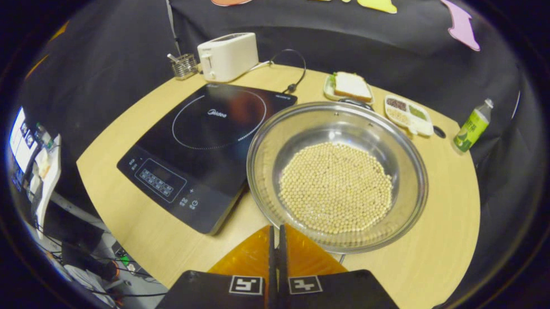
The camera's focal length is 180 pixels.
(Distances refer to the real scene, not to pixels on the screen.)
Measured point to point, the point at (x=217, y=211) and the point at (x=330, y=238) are 0.150 m apart.
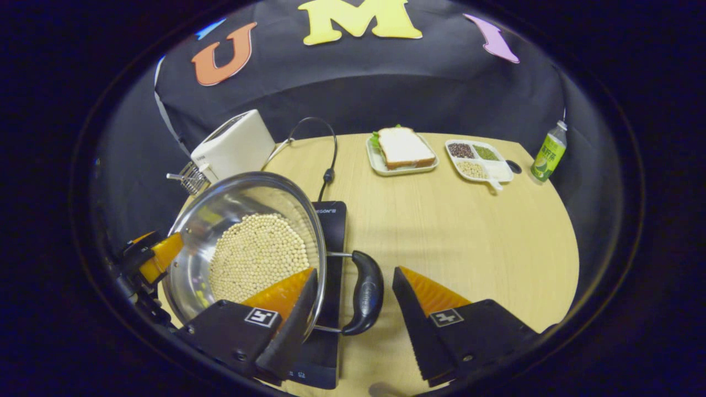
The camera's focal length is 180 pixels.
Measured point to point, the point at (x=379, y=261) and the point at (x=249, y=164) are 0.368 m apart.
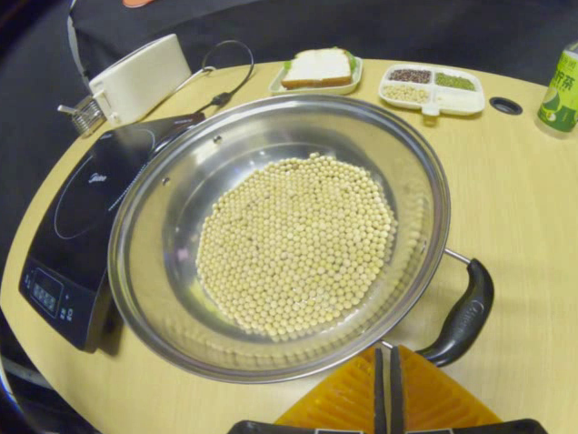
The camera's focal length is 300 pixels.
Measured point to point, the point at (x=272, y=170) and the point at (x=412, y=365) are 0.238 m apart.
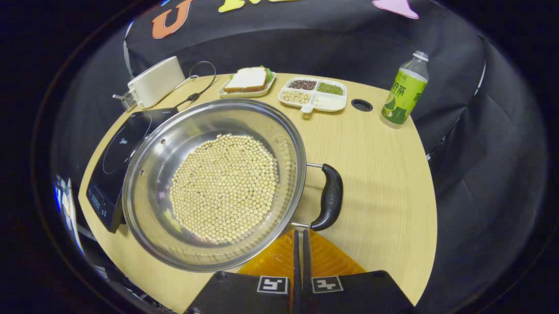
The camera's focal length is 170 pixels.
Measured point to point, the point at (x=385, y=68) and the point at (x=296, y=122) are 0.478 m apart.
